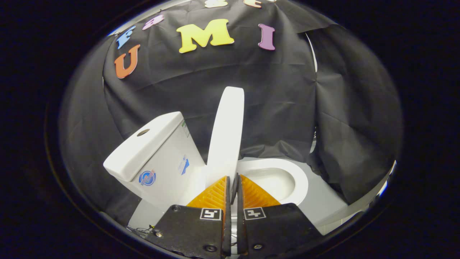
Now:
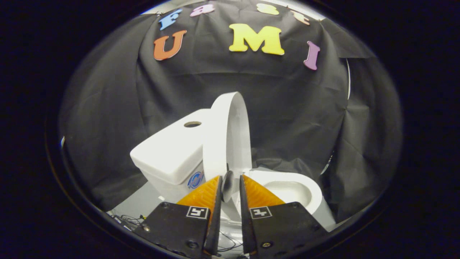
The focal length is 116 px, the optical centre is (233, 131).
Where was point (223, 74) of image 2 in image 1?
[180, 76]
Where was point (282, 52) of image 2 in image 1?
[232, 41]
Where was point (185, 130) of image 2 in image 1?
[137, 139]
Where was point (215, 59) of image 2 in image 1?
[169, 65]
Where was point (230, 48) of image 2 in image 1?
[180, 50]
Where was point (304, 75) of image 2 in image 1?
[263, 57]
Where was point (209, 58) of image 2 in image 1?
[164, 65]
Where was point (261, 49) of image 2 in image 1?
[209, 43]
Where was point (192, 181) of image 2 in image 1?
[142, 179]
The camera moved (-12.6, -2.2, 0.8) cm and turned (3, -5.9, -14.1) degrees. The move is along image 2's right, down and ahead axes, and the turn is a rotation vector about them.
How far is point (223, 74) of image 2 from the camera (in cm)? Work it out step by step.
In image 1: (180, 76)
Lens distortion: too large to triangulate
Depth by eye ~ 73.1 cm
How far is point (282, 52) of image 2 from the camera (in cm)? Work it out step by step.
In image 1: (232, 41)
Lens distortion: too large to triangulate
Depth by eye ~ 58.1 cm
